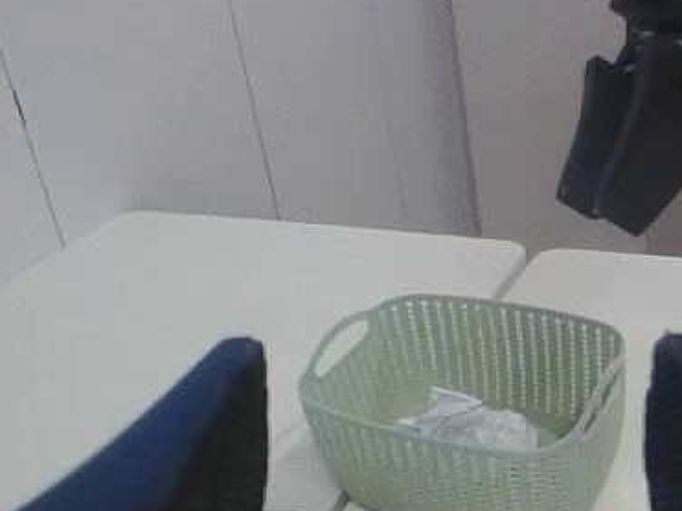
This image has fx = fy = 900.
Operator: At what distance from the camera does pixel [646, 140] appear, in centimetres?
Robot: 36.7 centimetres
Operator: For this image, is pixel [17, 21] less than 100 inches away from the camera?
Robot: Yes
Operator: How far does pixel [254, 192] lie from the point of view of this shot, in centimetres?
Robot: 152.5 centimetres
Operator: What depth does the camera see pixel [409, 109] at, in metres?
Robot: 1.942 metres
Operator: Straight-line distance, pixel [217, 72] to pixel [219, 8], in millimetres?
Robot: 99 millimetres
